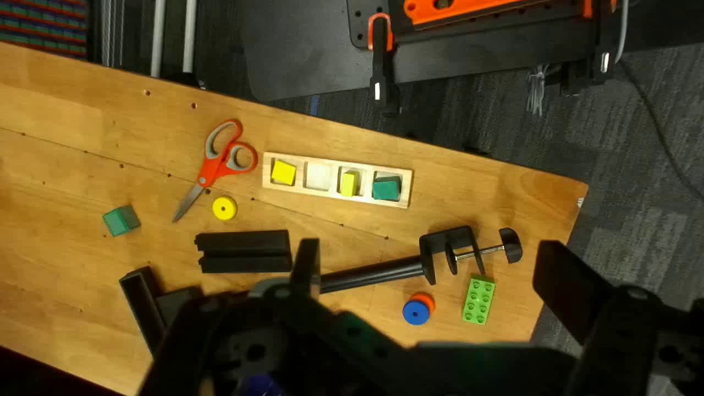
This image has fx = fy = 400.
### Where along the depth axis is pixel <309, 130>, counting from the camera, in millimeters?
556 mm

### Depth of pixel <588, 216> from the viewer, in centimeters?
126.1 cm

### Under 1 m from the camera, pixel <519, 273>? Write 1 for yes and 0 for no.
1

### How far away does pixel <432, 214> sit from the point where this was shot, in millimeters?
553 mm

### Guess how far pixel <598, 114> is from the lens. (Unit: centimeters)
118.4 cm

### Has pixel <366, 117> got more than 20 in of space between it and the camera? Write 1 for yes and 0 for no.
1

